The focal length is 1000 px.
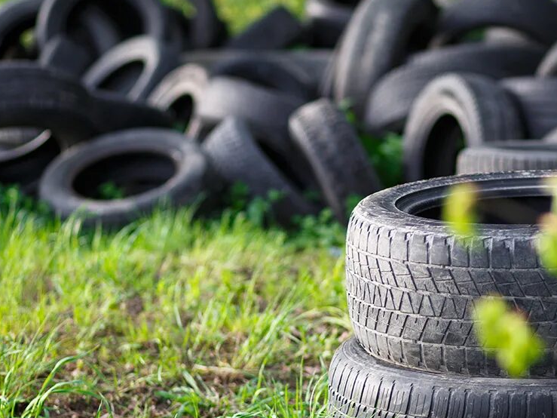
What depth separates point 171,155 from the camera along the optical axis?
20.4 ft

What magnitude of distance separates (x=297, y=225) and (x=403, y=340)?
3.07m

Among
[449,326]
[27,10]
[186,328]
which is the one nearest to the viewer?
[449,326]

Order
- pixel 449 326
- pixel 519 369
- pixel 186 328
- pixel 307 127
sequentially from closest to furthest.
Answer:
pixel 519 369 → pixel 449 326 → pixel 186 328 → pixel 307 127

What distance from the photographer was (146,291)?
460 cm

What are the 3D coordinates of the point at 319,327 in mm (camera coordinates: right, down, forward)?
(170, 492, 4149)

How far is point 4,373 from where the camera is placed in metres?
3.58

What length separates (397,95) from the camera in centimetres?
680

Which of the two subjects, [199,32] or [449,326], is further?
[199,32]

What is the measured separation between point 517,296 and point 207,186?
3329 millimetres

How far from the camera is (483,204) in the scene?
3650 millimetres

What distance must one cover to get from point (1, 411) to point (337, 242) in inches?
98.7

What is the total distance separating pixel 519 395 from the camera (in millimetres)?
2709

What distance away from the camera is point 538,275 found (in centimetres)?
267

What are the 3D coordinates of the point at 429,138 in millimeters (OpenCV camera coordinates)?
(962, -447, 6274)

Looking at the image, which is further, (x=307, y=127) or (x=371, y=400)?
(x=307, y=127)

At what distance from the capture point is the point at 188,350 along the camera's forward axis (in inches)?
157

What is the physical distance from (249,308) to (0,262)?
1389 millimetres

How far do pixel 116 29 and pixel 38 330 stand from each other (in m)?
5.69

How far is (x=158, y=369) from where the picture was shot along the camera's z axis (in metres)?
3.83

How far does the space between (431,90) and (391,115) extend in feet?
2.26

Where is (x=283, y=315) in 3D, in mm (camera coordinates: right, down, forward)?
(19, 431, 4054)

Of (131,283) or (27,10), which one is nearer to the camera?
(131,283)
